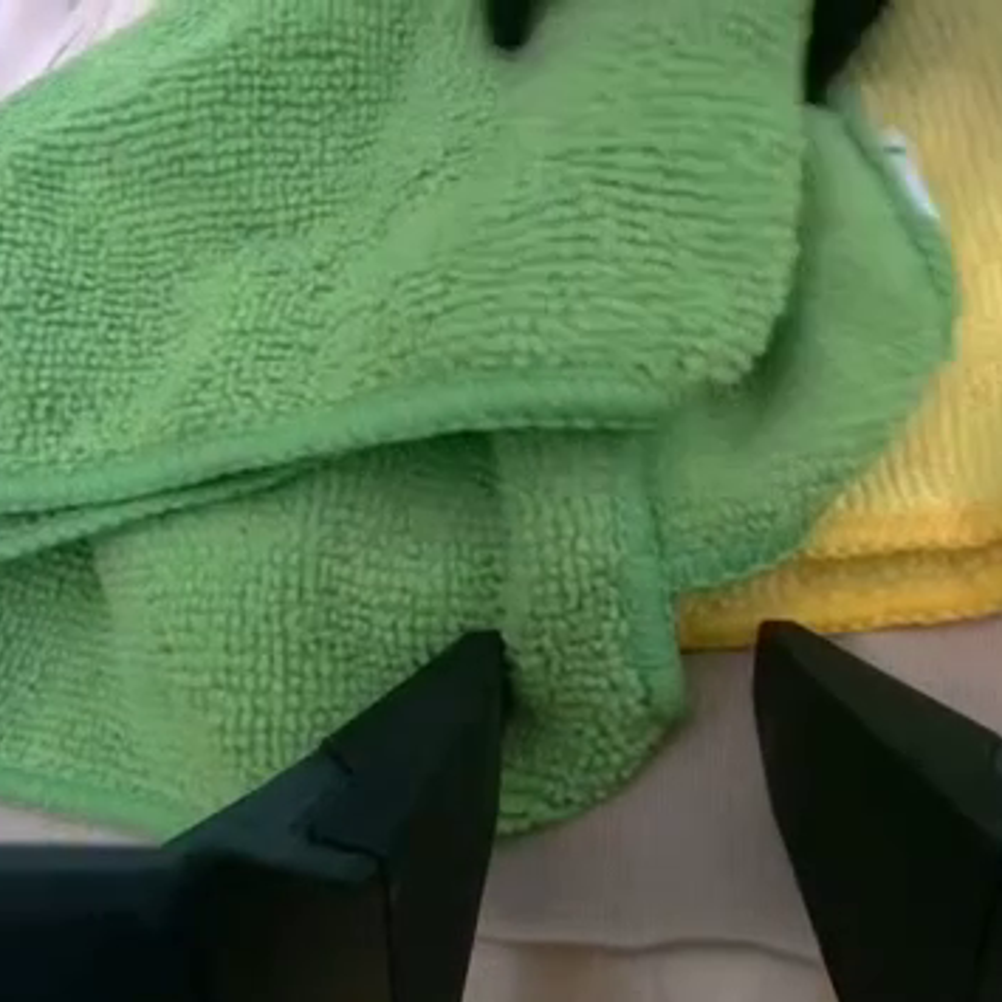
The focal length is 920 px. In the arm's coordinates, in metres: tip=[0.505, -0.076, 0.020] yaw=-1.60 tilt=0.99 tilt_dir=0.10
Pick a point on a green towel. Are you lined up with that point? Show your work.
Green towel: at (585, 692)
Spot straight below the gripper: (646, 710)
Offset right in the picture ≈ -0.008 m
Offset up in the picture ≈ 0.003 m
Picture right, in the arm's axes = (cos(yaw), sin(yaw)) = (cos(-1.60), sin(-1.60)) = (-0.029, -1.000)
Picture up, in the arm's axes = (-sin(yaw), cos(yaw)) = (1.000, -0.029)
Move = offset right * picture right + offset up * picture up = -0.008 * (-0.029, -1.000) + 0.003 * (1.000, -0.029) = (0.003, 0.008) m
Goal = tip + move = (0.505, -0.076) + (0.003, 0.008) = (0.508, -0.068) m
Length of the move = sqrt(0.003^2 + 0.008^2) = 0.009 m
Lined up (within 0.02 m)? 0.009 < 0.02, so yes
